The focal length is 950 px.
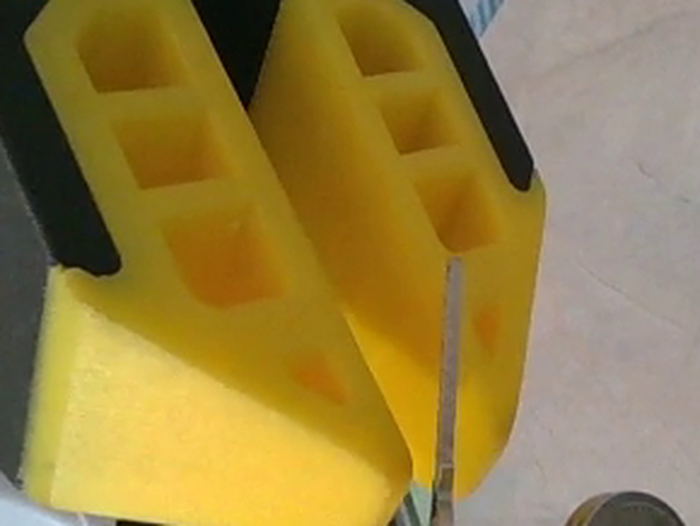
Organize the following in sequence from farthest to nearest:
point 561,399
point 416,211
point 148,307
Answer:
point 561,399 → point 416,211 → point 148,307

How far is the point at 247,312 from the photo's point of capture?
0.297ft

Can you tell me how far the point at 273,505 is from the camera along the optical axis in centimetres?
9.5

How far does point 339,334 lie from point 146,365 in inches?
0.76

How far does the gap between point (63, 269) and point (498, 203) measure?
0.054m

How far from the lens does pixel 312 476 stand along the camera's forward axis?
92 mm

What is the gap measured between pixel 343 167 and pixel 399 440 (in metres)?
0.037

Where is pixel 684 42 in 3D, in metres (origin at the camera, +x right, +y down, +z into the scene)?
(0.159, -0.105, 0.444)

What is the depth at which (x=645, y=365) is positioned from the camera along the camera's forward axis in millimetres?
388

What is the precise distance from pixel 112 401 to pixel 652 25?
0.440 meters

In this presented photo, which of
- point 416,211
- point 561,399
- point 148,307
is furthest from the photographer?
point 561,399

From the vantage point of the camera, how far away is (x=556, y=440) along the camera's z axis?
0.422 metres

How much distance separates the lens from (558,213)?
48.5 centimetres

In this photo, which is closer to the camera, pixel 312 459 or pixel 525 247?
pixel 312 459

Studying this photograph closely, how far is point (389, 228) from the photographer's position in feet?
0.360

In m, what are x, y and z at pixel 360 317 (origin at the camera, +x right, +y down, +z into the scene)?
(0.001, 0.007, 0.117)

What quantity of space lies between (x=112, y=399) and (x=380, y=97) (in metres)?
0.048

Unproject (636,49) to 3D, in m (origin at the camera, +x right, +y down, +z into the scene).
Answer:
(0.146, -0.109, 0.477)

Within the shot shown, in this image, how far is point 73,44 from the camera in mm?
95

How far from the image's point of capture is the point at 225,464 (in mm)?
93

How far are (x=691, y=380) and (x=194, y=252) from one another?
0.311 meters

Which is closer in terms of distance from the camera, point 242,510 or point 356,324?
point 242,510
